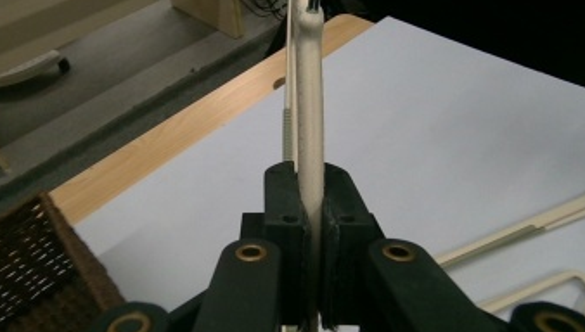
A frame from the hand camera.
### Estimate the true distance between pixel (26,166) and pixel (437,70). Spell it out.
One thousand four hundred fourteen millimetres

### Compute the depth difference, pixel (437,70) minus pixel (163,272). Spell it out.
Two hundred eight millimetres

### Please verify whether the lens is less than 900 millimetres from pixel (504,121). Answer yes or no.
Yes

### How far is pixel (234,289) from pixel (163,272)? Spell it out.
Three hundred sixty-one millimetres

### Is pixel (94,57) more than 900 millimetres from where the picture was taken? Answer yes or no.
Yes

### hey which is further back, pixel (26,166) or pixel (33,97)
Pixel (33,97)

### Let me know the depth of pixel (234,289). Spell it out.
Sixty-two millimetres

